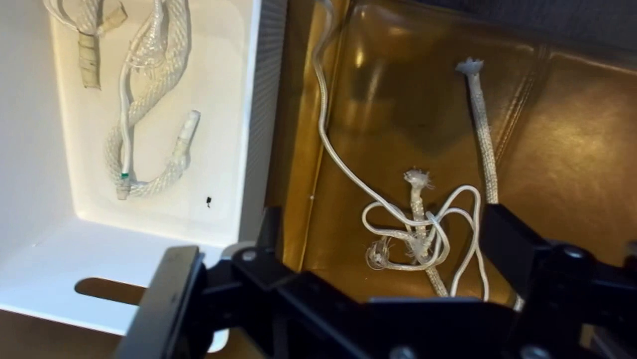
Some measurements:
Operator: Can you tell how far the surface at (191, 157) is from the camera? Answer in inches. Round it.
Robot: Around 18 in
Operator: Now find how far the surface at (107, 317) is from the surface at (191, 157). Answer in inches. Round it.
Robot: Around 8 in
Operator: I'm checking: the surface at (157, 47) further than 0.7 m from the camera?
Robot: No
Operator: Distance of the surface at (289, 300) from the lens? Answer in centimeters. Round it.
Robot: Around 9 cm
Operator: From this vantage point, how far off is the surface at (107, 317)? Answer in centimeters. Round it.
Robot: Around 35 cm
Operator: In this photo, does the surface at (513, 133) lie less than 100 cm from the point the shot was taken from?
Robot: Yes
